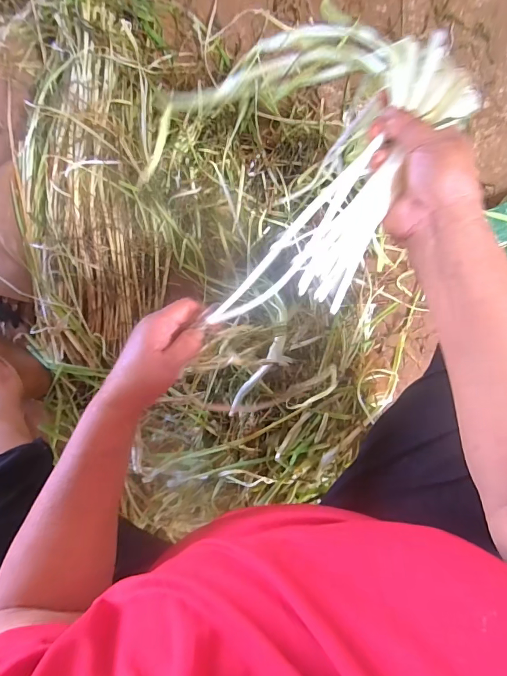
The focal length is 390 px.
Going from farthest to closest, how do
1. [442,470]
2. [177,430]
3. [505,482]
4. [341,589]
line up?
[177,430]
[442,470]
[505,482]
[341,589]

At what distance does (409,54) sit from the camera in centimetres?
28.9

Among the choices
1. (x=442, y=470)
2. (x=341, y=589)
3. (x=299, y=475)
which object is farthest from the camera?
(x=299, y=475)

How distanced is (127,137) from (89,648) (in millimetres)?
747

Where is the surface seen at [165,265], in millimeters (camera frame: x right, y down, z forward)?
(-169, -140, 757)

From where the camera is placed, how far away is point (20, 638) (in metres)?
0.246

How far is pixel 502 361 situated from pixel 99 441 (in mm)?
319

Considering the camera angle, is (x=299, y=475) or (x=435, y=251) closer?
(x=435, y=251)

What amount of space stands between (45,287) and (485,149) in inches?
33.30

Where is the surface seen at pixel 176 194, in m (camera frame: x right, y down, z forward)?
(-0.141, -0.263, 0.720)

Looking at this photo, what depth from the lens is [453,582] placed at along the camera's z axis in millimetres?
206

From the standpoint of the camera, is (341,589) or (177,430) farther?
(177,430)

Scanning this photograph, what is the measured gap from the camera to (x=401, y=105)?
0.950ft

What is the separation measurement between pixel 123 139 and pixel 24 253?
28.5 centimetres

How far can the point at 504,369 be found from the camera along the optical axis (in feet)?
0.847

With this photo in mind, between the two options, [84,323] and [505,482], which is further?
[84,323]

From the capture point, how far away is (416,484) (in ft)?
1.129

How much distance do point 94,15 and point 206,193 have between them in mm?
396

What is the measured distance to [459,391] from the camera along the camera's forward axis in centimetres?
29.3

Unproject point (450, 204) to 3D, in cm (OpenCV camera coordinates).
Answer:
(13.2, -8.9, 26.3)

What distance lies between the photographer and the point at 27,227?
72.9 centimetres

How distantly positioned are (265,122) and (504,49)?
1.450ft

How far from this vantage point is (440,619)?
0.192m
